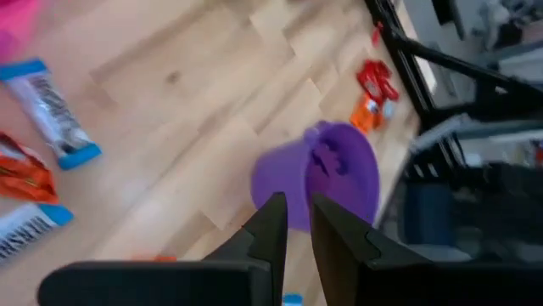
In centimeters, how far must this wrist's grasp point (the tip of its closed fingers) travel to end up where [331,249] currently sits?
3.3

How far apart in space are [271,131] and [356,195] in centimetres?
15.0

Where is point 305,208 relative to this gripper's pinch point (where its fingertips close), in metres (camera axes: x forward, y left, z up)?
(0.168, -0.021, -0.034)

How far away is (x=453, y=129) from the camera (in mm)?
674

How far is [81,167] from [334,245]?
26.4 cm

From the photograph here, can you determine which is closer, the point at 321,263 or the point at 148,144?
the point at 321,263

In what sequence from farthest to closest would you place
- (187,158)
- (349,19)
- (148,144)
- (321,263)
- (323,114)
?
1. (349,19)
2. (323,114)
3. (187,158)
4. (148,144)
5. (321,263)

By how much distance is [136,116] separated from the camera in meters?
0.286

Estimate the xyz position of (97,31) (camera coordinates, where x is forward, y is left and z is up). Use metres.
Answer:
(0.269, 0.175, 0.123)

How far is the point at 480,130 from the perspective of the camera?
314.3 centimetres

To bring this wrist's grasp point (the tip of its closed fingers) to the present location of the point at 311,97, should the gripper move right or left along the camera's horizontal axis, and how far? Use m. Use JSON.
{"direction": "right", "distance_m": 0.054}

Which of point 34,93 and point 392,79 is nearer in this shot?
point 34,93

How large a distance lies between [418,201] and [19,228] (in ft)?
4.969

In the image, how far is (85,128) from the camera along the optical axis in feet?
0.844

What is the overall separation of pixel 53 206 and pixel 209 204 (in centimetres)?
14.9

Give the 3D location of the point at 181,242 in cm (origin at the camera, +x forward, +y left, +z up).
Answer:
(30.6, 10.3, -9.7)

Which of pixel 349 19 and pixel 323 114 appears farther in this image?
pixel 349 19

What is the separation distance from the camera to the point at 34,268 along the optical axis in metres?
0.227

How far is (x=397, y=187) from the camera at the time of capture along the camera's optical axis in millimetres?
621

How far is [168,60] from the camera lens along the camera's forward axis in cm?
31.2

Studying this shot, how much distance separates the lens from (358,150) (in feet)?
1.193

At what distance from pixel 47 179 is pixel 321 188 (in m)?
0.324

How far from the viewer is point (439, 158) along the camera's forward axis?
77.1 centimetres

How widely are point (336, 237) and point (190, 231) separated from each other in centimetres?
27.3

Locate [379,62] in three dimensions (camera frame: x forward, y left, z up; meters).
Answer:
(0.576, -0.223, 0.196)

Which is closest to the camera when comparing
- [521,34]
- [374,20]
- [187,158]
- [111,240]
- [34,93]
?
[34,93]

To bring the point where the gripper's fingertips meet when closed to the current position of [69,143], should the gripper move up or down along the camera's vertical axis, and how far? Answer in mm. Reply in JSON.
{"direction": "up", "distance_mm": 30}
